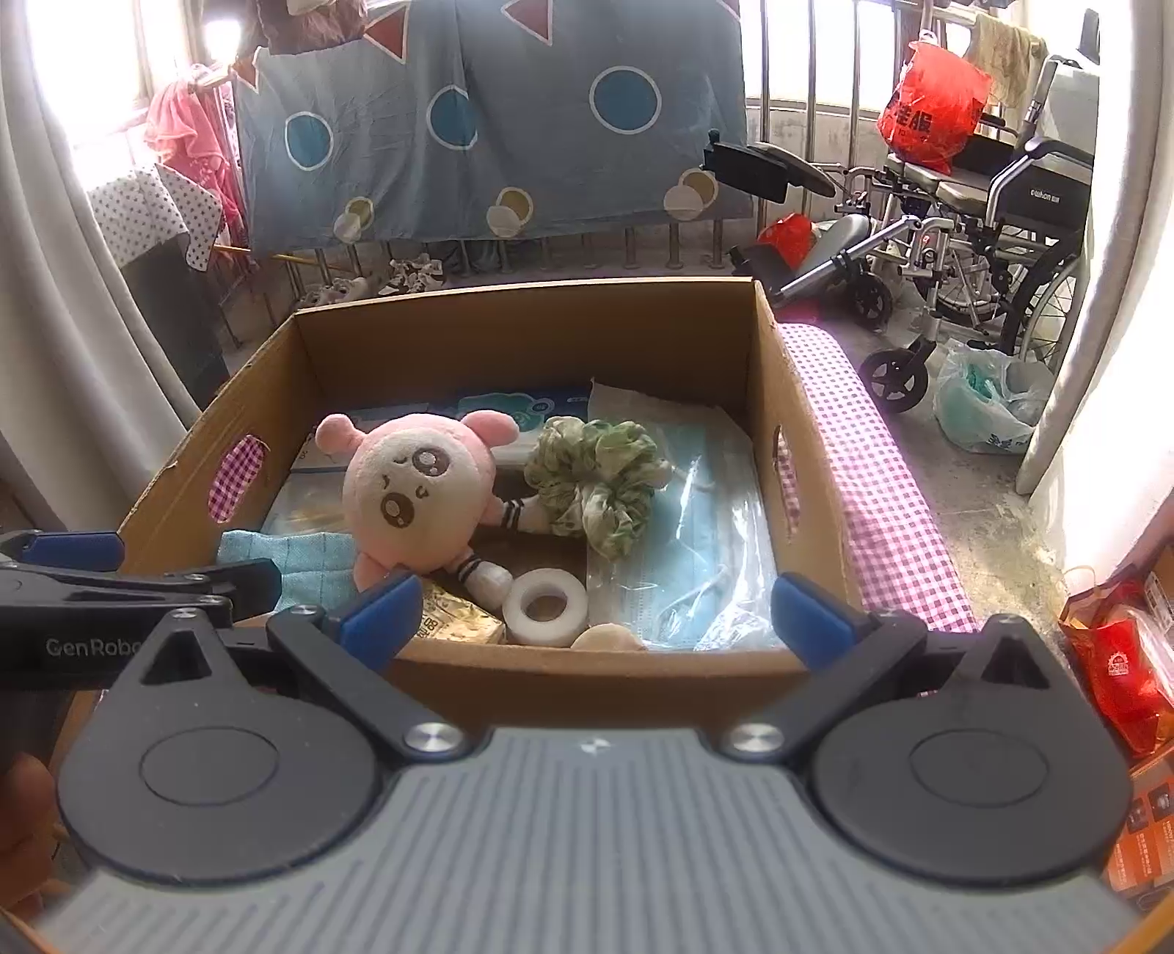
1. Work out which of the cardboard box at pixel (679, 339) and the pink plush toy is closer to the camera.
The pink plush toy.
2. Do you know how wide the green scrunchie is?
3.1 inches.
